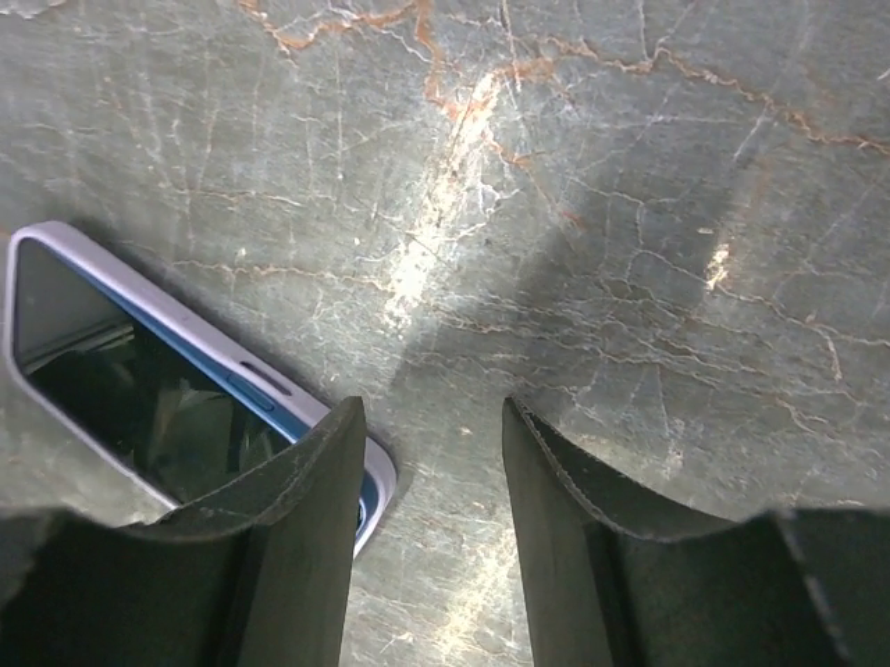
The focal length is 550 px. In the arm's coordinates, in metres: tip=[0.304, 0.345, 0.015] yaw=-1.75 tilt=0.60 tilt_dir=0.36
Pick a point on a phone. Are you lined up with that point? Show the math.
Phone: at (174, 403)
Going straight down, the gripper lands at: (446, 395)
Gap right in the picture ≈ -0.092 m
Gap up in the picture ≈ -0.013 m
Picture right, in the arm's axes = (cos(yaw), sin(yaw)) = (cos(-1.75), sin(-1.75)) = (-0.178, -0.984)
Picture up, in the arm's axes = (-sin(yaw), cos(yaw)) = (0.984, -0.178)
Move = gap right · picture right + gap up · picture up = -0.092 · (-0.178, -0.984) + (-0.013) · (0.984, -0.178) = (0.004, 0.093) m
New position = tip + move = (0.304, 0.345) + (0.004, 0.093) = (0.308, 0.438) m
Distance to move = √(0.004² + 0.093²) = 0.093 m
Lined up (within 0.02 m)? 0.093 ≥ 0.02, so no
